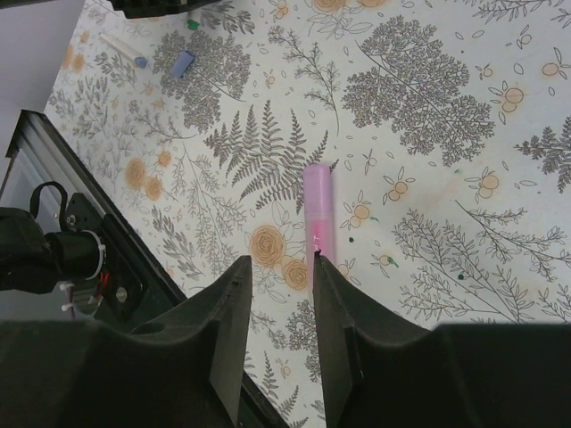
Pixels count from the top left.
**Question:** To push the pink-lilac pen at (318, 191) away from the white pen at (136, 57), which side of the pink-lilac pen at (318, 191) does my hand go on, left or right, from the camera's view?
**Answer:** left

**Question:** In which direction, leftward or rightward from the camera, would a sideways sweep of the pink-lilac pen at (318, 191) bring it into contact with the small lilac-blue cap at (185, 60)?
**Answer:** leftward

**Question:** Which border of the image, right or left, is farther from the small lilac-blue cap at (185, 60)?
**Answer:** right

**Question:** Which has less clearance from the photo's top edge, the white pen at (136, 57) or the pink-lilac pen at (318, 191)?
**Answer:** the white pen

